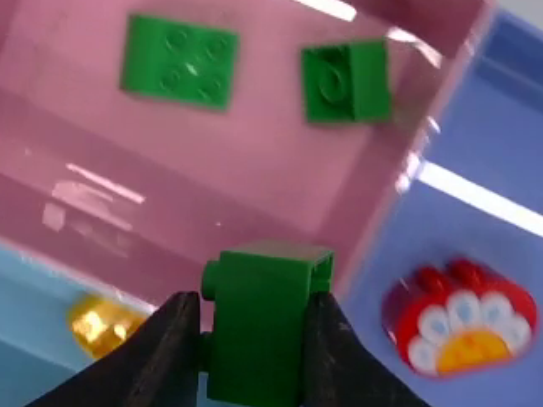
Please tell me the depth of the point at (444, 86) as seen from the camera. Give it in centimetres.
Approximately 22.4 cm.
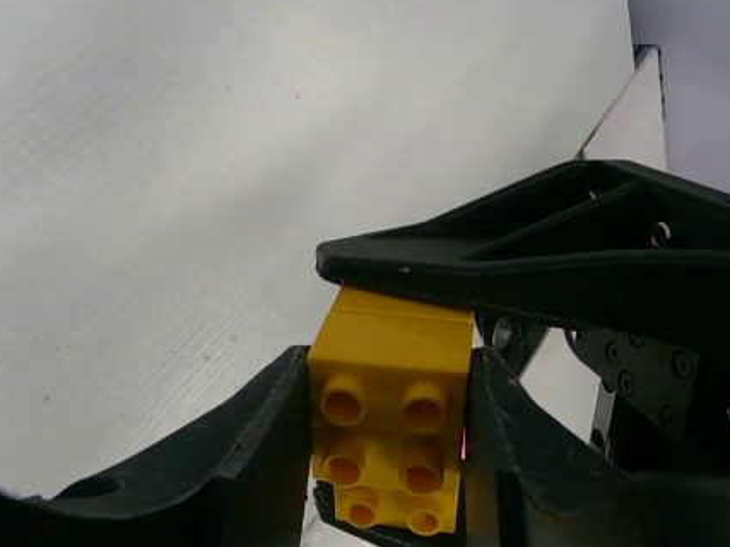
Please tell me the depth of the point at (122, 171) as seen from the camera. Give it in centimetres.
Approximately 28.2 cm.
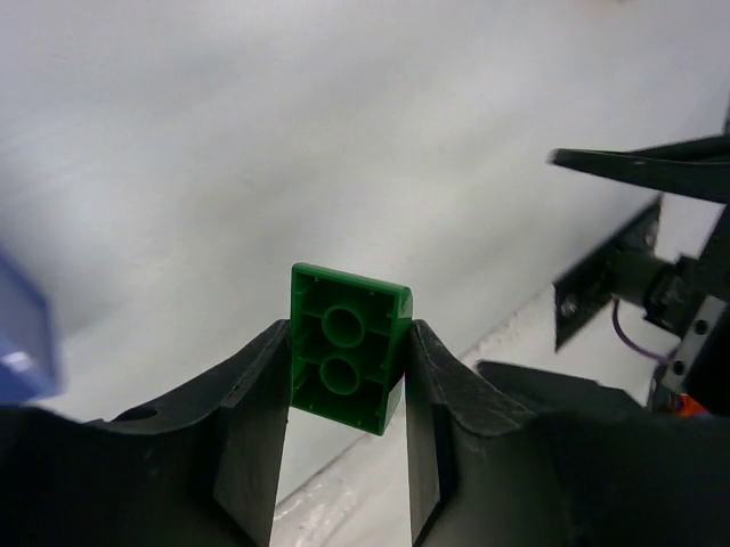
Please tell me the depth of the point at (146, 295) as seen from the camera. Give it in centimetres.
Approximately 24.4 cm.
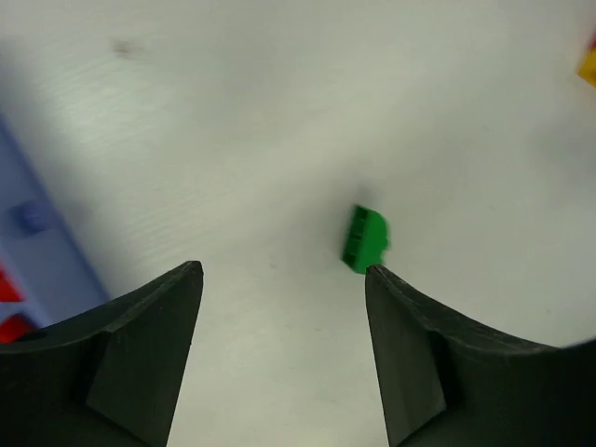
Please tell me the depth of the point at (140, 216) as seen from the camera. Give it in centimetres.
Approximately 25.2 cm.
